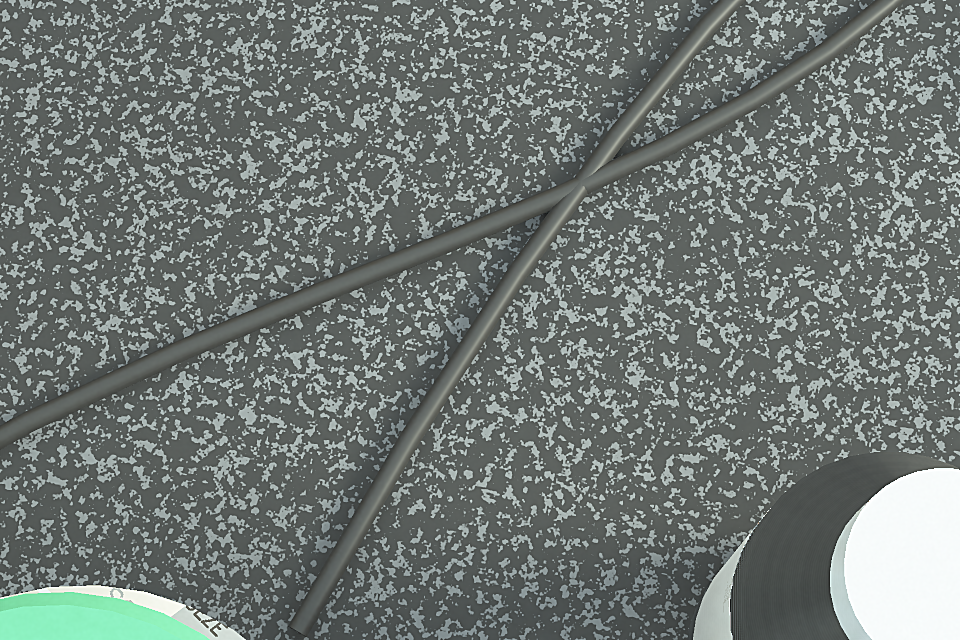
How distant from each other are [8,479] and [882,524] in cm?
20.7

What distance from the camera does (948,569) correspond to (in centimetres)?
30.2

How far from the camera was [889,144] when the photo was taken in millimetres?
458

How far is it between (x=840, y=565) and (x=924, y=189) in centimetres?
16.9

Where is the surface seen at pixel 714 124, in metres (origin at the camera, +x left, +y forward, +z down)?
(-0.051, 0.455, -0.042)

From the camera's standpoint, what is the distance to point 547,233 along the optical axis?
1.473 ft

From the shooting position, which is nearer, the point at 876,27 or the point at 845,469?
the point at 845,469

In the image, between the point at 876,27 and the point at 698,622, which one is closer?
the point at 698,622

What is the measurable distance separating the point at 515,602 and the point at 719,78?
12.3 centimetres

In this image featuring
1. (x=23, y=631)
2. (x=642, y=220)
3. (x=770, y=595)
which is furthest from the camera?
(x=642, y=220)

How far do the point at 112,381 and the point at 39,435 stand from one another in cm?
1.9

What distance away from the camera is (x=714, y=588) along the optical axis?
39.3 cm

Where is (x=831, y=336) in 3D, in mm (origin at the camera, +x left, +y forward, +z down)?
(-74, 448, 3)

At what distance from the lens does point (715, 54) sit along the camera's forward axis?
1.521 ft

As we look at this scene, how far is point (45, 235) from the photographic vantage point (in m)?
0.454

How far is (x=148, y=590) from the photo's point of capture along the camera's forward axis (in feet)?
1.426

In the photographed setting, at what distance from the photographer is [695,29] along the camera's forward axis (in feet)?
1.512

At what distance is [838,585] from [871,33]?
0.625ft

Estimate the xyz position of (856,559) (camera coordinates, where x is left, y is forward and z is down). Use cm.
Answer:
(-5.4, 30.3, 3.4)

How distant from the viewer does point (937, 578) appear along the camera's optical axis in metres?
0.302

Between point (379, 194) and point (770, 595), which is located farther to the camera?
point (379, 194)

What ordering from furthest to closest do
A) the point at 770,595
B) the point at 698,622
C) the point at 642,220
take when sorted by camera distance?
the point at 642,220
the point at 698,622
the point at 770,595

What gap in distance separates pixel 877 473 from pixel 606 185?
0.135 meters
